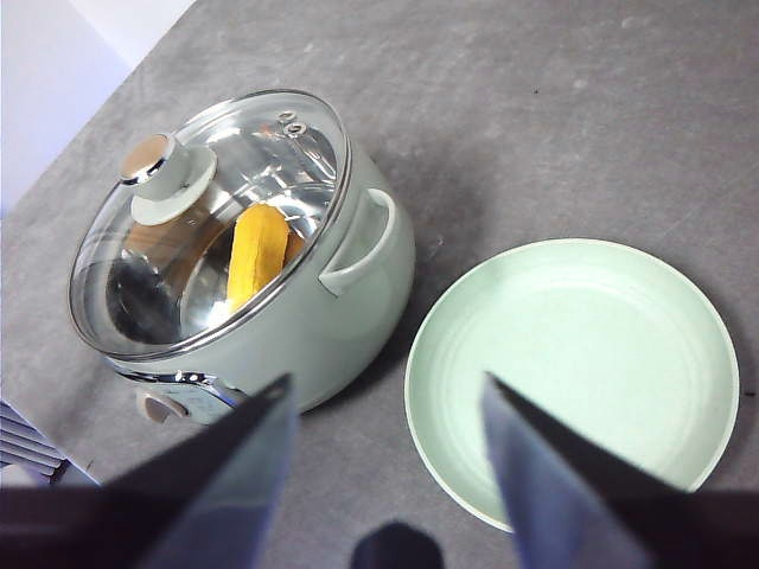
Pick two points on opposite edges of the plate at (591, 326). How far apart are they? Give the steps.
Physical span ≈ 20.0 cm
Edge pixels: (405, 412), (730, 341)
Apparent span = √((730 - 405)² + (412 - 341)²) = 333 px
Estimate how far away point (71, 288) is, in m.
0.39
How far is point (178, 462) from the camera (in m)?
0.09
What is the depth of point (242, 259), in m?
0.43
